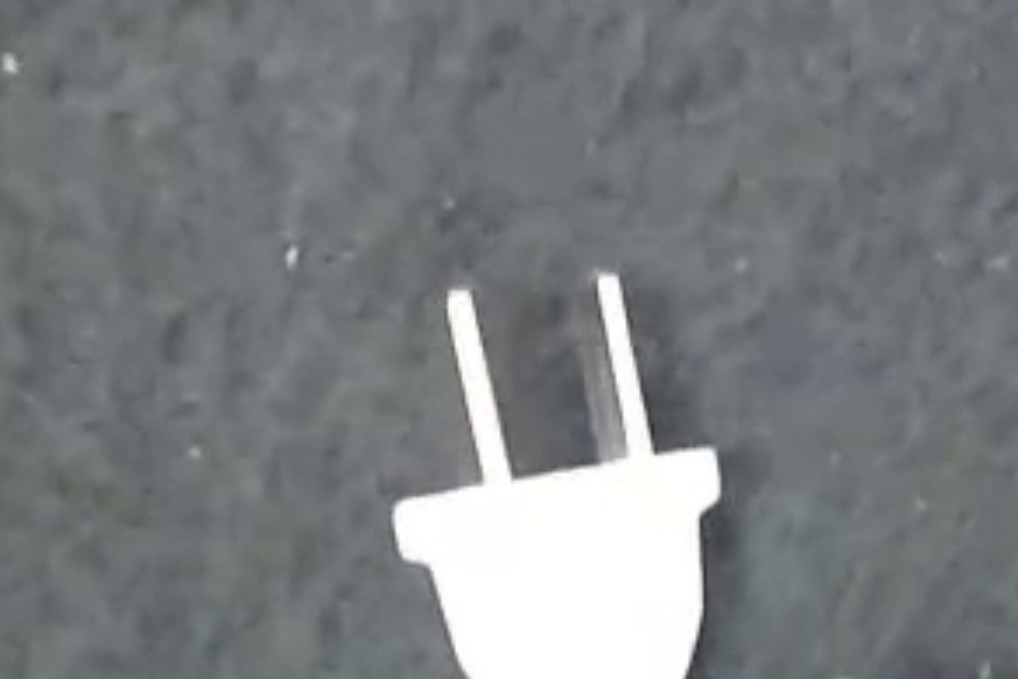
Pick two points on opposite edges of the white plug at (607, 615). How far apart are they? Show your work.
True span ≈ 2.0 cm
Endpoints: (443, 606), (698, 621)
Span in the image = √((698 - 443)² + (621 - 606)²) = 255 px
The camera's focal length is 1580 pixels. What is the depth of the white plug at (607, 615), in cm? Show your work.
Distance = focal length · true span / span in the image = 1580 · 2.0 / 255 = 12.4 cm
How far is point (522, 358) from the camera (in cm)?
12.9
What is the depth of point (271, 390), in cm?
12.8
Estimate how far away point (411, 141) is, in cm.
12.7
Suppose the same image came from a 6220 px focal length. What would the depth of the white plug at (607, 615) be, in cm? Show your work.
Distance = focal length · true span / span in the image = 6220 · 2.0 / 255 = 48.8 cm
